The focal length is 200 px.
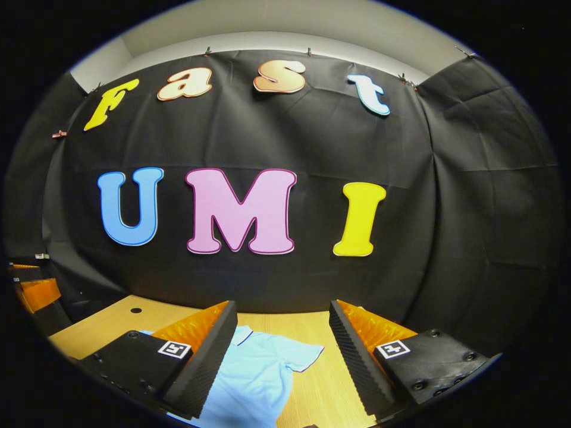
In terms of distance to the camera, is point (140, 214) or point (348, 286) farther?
point (348, 286)

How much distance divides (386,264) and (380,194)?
0.333m

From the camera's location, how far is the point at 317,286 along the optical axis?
676 millimetres

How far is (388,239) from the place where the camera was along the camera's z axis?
689 mm

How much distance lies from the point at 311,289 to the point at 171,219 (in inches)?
23.44

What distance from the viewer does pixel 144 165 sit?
21.29 inches

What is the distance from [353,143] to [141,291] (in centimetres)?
115.4

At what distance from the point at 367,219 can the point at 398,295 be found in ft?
1.513

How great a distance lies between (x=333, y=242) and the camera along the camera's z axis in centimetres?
65.9

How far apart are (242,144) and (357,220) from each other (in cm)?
50.6

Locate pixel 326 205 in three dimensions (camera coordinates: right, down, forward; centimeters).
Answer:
(14.0, -3.2, 64.5)

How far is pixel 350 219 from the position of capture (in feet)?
2.147

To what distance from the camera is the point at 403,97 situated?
0.703 meters

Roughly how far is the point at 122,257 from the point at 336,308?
84.5 cm

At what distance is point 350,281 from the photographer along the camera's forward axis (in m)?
0.689

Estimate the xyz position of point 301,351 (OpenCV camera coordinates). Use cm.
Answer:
(5.0, 47.2, 43.7)

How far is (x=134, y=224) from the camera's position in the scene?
0.543 metres

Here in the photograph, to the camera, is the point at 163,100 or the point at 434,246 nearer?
the point at 163,100

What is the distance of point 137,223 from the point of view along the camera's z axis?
1.790 feet

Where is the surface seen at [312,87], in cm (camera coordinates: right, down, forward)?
(11.4, -59.7, 62.3)

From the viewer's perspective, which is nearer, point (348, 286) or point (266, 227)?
point (266, 227)
